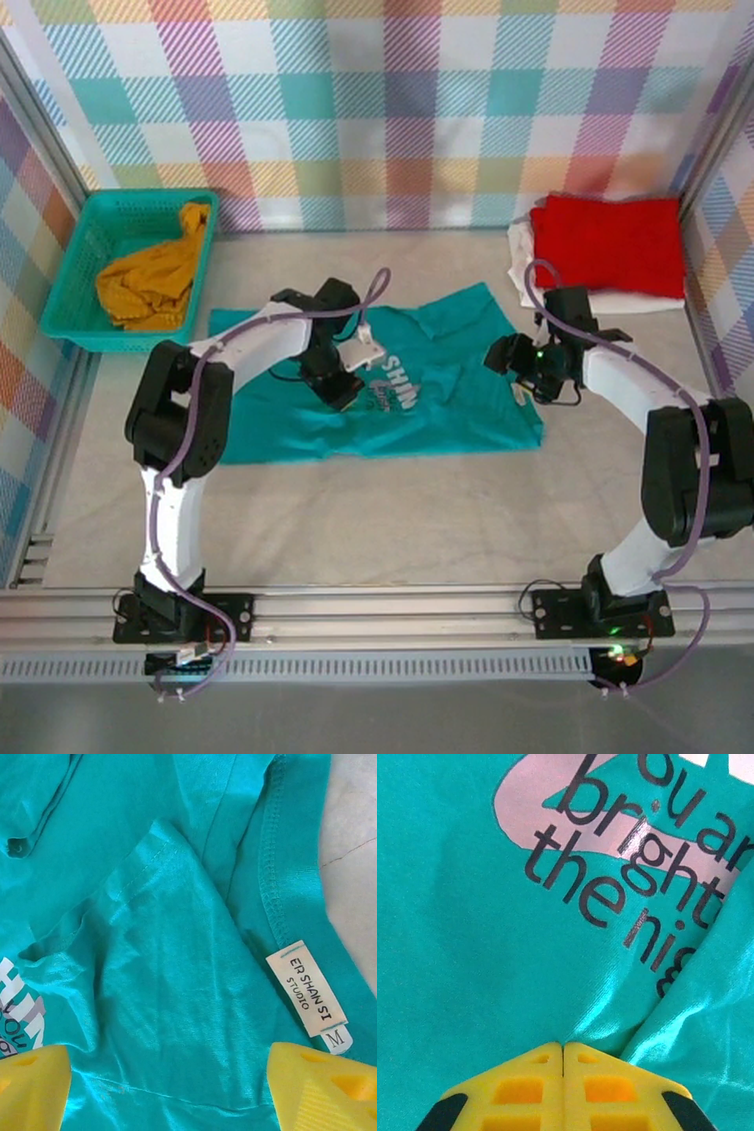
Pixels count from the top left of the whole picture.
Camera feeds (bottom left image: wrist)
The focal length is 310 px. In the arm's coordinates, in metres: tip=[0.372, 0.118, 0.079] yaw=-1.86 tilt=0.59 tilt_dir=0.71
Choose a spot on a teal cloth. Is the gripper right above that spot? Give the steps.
Teal cloth: pixel (151, 951)
Going straight down, the gripper lands at: (230, 1000)
Offset right in the picture: about -0.044 m
Offset up in the picture: about 0.019 m
Picture right, in the arm's axes = (cos(yaw), sin(yaw)) = (cos(-1.86), sin(-1.86)) = (-0.285, -0.958)
Picture up, in the arm's axes = (-sin(yaw), cos(yaw)) = (0.958, -0.285)
Move = offset right * picture right + offset up * picture up = -0.044 * (-0.285, -0.958) + 0.019 * (0.958, -0.285) = (0.031, 0.037) m
Target = tip + move = (0.372, 0.118) + (0.031, 0.037) = (0.403, 0.155) m
Distance to move = sqrt(0.031^2 + 0.037^2) = 0.048 m
Lined up (within 0.02 m)? 0.048 >= 0.02, so no
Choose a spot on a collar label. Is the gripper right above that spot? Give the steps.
Collar label: pixel (310, 997)
Going straight down, the gripper lands at: (230, 1000)
Offset right in the picture: about 0.034 m
Offset up in the picture: about 0.007 m
Picture right, in the arm's axes = (cos(yaw), sin(yaw)) = (cos(-1.86), sin(-1.86)) = (-0.285, -0.958)
Picture up, in the arm's axes = (-sin(yaw), cos(yaw)) = (0.958, -0.285)
Move = offset right * picture right + offset up * picture up = 0.034 * (-0.285, -0.958) + 0.007 * (0.958, -0.285) = (-0.003, -0.035) m
Target = tip + move = (0.372, 0.118) + (-0.003, -0.035) = (0.369, 0.083) m
Distance to move = sqrt((-0.003)^2 + (-0.035)^2) = 0.035 m
Lined up (within 0.02 m)? 0.035 >= 0.02, so no
